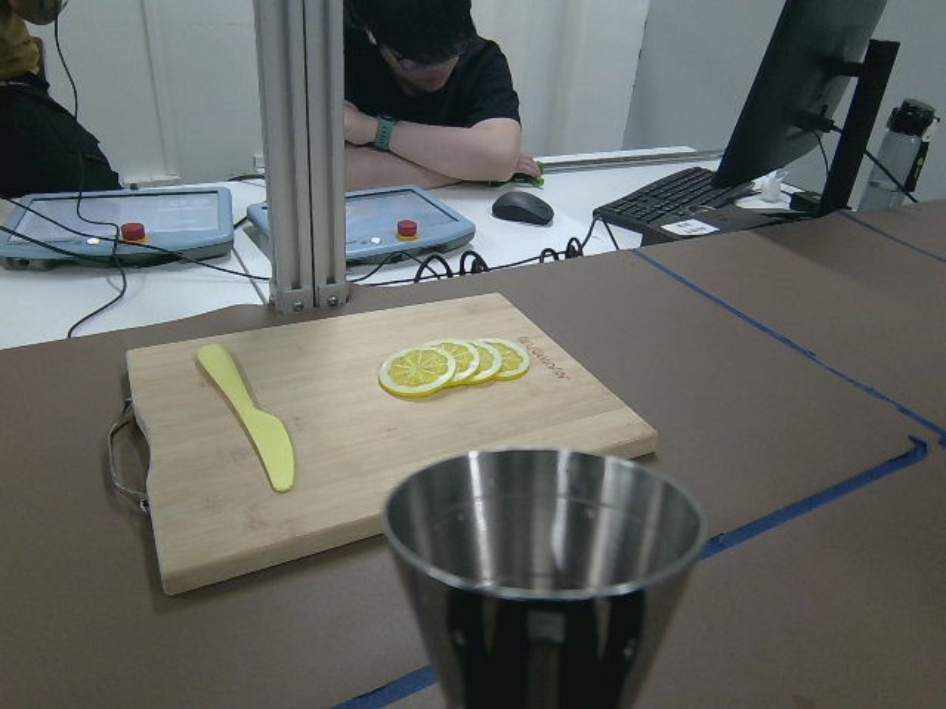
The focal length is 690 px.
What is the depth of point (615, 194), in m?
1.345
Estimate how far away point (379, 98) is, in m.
1.284
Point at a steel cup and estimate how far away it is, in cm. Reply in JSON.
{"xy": [547, 560], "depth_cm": 15.5}
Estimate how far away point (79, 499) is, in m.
0.413
